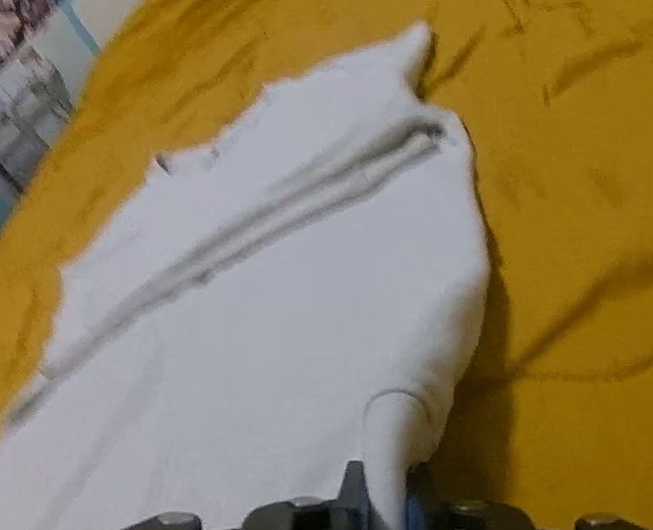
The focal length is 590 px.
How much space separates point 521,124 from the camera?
32.3 centimetres

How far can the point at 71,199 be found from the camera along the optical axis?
111.0 cm

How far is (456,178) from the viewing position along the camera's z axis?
32.3 cm

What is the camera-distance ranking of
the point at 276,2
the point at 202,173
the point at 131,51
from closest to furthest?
1. the point at 202,173
2. the point at 276,2
3. the point at 131,51

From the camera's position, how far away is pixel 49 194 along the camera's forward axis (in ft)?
4.244

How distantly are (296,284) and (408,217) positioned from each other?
0.078 m

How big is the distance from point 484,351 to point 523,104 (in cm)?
19.2

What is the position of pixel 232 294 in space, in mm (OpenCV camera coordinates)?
(-64, 19, 405)

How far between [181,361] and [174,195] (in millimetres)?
312

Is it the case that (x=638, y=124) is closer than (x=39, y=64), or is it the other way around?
(x=638, y=124)

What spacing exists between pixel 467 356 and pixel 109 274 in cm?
51.1

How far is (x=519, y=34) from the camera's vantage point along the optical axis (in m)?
0.422

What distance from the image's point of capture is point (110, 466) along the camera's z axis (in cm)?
33.9

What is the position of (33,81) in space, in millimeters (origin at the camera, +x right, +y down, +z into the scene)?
(-1115, -709, 2006)

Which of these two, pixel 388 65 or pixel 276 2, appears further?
pixel 276 2

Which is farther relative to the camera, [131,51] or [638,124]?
[131,51]

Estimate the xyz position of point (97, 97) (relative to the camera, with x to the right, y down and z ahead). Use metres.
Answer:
(-0.688, -0.507, 1.655)

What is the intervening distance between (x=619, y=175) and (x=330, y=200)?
0.215 metres

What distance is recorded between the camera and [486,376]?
197 mm

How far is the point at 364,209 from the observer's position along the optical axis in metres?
0.375

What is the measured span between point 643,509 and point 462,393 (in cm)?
7.9

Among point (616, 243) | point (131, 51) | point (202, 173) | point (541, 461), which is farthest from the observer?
point (131, 51)

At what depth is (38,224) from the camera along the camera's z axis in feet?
3.737
